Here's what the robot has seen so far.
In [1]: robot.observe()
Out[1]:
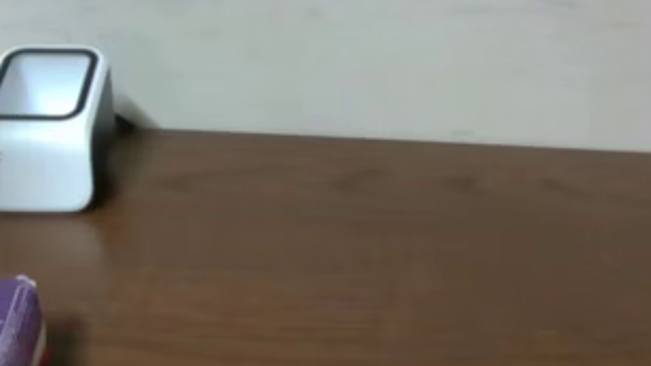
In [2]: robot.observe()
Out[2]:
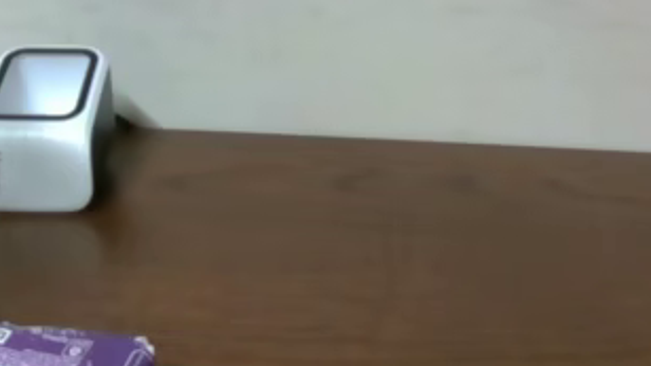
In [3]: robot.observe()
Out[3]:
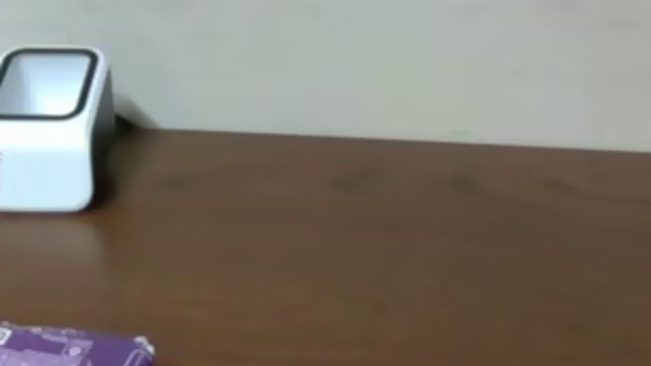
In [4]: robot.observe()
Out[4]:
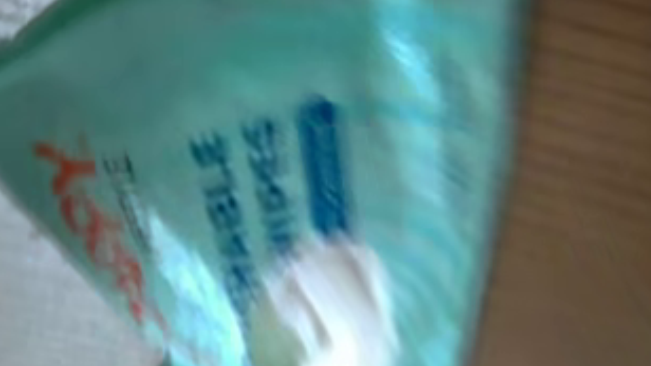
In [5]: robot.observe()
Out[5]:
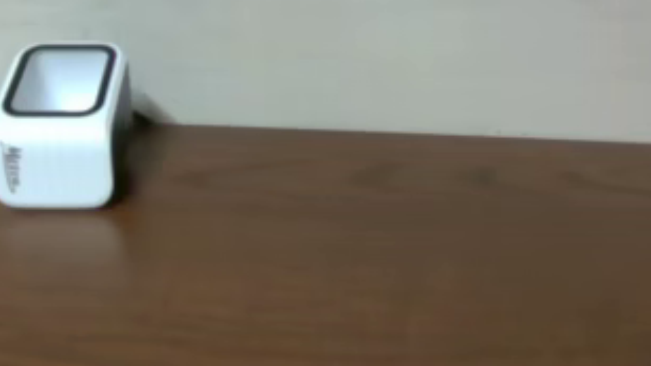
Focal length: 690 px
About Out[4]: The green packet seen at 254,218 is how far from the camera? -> Approximately 3.0 inches.
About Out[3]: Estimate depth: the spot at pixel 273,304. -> Looks like 15.5 inches.
